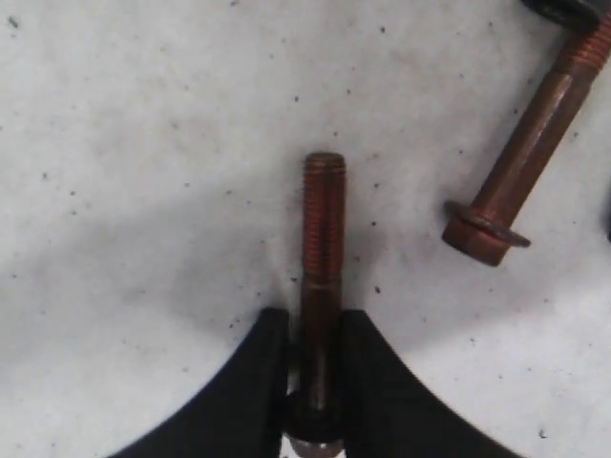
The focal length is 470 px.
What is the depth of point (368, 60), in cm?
9.8
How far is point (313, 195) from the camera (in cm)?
10.1
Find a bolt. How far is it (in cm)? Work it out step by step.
Position in the image: (478, 231)
Endpoints: (475, 258), (566, 42)
Apparent size = sqrt((566 - 475)**2 + (258 - 42)**2) = 234 px
Real size ~ 5.0 cm
Depth = focal length * real size / apparent size = 470 * 5.0 / 234 = 10.0 cm
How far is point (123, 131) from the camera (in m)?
0.09
